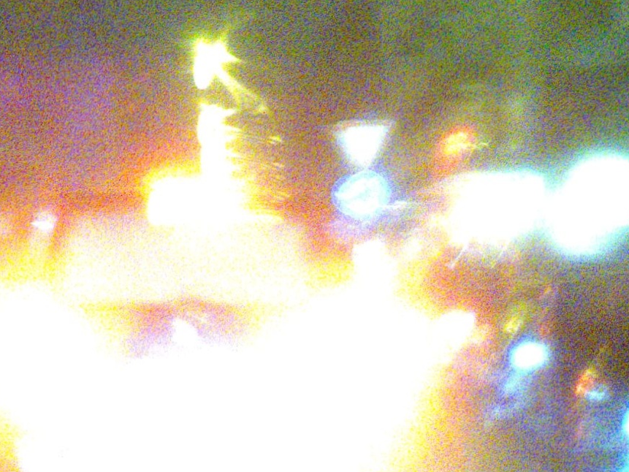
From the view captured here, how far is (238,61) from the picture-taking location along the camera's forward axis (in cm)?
3755

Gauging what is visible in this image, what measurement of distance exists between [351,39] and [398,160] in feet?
6.29

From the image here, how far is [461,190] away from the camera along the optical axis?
123 ft

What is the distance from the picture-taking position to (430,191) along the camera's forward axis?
3761cm

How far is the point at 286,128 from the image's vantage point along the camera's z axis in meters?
37.6

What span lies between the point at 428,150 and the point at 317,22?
2.53 metres

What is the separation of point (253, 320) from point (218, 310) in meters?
0.19

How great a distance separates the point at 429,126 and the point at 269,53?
264cm

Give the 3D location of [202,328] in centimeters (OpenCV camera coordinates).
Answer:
(-58, 48, 1297)

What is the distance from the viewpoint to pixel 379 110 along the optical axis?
37622 millimetres

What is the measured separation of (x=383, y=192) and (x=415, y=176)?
55 centimetres

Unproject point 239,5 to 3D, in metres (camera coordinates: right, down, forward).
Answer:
(-1.12, -3.42, 37.48)

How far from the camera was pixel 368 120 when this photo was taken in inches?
1481

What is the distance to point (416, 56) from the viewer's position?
3749 centimetres

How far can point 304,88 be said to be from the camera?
37574mm

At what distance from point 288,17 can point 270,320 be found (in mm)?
24773

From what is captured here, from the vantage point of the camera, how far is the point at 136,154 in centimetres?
1312

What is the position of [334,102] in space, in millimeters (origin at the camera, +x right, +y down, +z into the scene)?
(301, -1982, 37627)
